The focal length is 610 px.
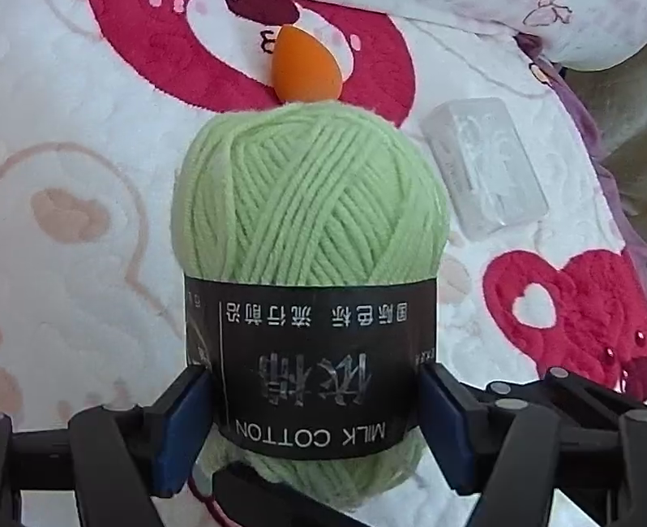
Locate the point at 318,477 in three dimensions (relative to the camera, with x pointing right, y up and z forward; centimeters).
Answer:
(-0.1, -5.0, 13.5)

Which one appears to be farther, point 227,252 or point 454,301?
point 454,301

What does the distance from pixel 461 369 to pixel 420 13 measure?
0.27m

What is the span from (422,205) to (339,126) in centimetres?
2.8

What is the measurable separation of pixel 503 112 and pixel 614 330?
0.18m

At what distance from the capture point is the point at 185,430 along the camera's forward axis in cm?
11.5

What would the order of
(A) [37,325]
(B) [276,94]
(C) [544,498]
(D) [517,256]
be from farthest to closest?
(D) [517,256] → (B) [276,94] → (A) [37,325] → (C) [544,498]

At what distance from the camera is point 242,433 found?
0.445ft

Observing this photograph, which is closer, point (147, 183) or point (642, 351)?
point (147, 183)

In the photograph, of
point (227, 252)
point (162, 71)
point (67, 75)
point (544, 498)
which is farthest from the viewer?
point (162, 71)

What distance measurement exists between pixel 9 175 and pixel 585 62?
55.3 centimetres

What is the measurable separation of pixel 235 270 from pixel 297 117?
4.1cm

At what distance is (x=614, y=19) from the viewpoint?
19.45 inches

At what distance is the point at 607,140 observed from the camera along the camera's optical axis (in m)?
0.77

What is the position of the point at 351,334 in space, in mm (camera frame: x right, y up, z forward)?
(6, -15, 132)

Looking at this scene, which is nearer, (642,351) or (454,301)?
(454,301)

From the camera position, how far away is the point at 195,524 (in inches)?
9.35

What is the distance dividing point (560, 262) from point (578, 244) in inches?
1.20

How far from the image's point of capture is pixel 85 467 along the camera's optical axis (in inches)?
3.13

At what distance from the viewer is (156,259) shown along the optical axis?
270 mm

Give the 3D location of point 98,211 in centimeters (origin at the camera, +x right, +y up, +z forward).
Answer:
(-10.3, 2.3, 26.3)

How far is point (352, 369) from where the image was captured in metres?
0.13

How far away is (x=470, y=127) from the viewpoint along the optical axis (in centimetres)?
37.8
